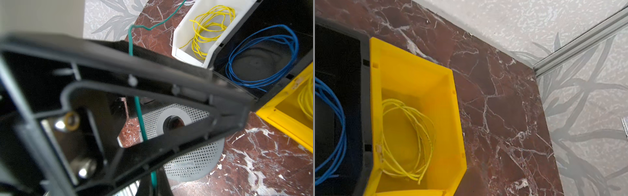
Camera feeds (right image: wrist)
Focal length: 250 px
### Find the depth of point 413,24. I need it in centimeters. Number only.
47.8

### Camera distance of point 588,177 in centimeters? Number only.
66.2

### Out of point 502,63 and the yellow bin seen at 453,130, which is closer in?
yellow bin seen at 453,130

